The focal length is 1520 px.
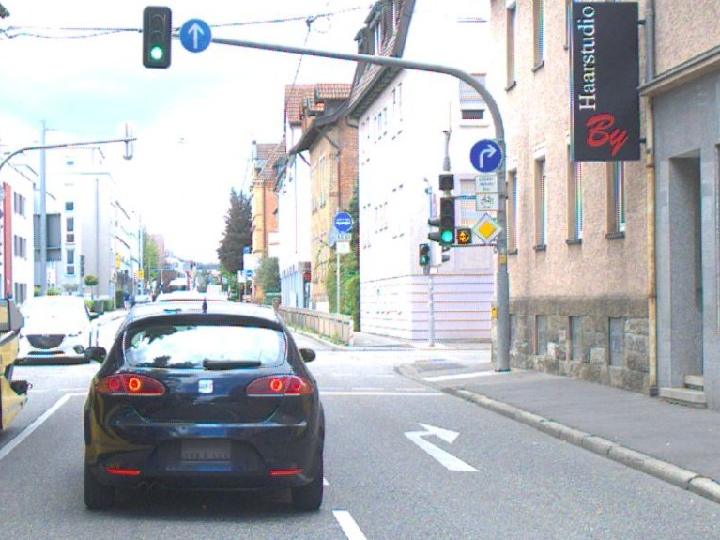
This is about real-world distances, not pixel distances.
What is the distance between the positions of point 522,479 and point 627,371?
8.98 meters

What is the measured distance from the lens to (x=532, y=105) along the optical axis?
27584mm

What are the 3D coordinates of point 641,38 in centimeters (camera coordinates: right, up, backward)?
(376, 295, -2069)

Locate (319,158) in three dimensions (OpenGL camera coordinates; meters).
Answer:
(-1.99, 5.15, -73.65)

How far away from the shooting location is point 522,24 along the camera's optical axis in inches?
1116

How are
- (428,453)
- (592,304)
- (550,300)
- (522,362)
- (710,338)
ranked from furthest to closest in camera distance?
(522,362), (550,300), (592,304), (710,338), (428,453)

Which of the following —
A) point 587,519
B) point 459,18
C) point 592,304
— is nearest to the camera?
point 587,519

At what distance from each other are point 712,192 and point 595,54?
307 centimetres

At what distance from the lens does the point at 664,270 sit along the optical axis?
783 inches

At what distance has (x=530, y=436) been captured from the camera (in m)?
17.1

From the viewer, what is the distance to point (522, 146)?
2841 centimetres

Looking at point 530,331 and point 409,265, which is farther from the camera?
point 409,265

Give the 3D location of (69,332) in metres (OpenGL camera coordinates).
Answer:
(-6.29, -1.30, -32.51)

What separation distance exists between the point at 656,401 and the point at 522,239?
9586 millimetres

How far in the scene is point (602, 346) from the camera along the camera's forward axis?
2277 centimetres

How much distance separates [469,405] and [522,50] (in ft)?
29.8

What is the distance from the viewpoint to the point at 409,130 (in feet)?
143

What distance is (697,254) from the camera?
20.0 metres

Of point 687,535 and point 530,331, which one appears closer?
point 687,535

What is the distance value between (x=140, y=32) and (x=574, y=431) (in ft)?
44.8

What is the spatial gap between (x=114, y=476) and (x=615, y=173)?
45.4 ft

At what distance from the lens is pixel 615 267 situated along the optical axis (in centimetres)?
2226

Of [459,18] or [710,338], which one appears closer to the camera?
[710,338]
